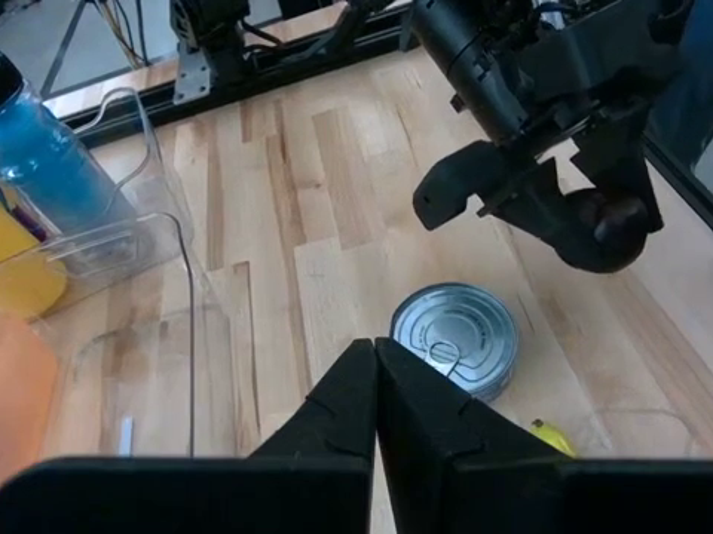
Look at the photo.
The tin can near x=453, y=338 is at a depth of thirty-three centimetres.
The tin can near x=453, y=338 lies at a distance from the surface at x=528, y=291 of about eight centimetres.
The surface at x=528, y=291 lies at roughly thirty-seven centimetres from the camera.
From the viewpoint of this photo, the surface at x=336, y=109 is fifty-seven centimetres away.
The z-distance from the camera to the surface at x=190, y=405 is thirty-seven centimetres.
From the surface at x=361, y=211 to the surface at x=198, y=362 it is twenty centimetres.
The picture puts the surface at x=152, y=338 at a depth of forty-one centimetres.
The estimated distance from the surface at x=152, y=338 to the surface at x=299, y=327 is fourteen centimetres.
